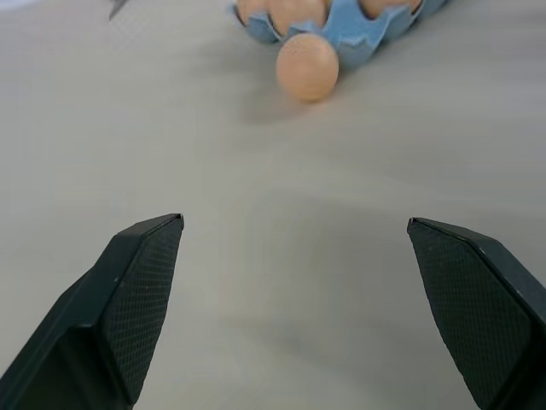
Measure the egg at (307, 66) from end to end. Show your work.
Actual span: about 4.0 cm
Endpoints: (297, 98), (318, 36)
Span in the image = sqrt((318 - 297)^2 + (98 - 36)^2) = 65 px
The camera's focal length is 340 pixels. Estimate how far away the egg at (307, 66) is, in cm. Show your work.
Depth = focal length * actual span / span in the image = 340 * 4.0 / 65 = 20.9 cm
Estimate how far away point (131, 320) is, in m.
0.07
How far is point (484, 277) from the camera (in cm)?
6.8
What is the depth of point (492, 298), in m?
0.07
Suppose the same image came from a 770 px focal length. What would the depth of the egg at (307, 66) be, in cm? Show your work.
Depth = focal length * actual span / span in the image = 770 * 4.0 / 65 = 47.4 cm
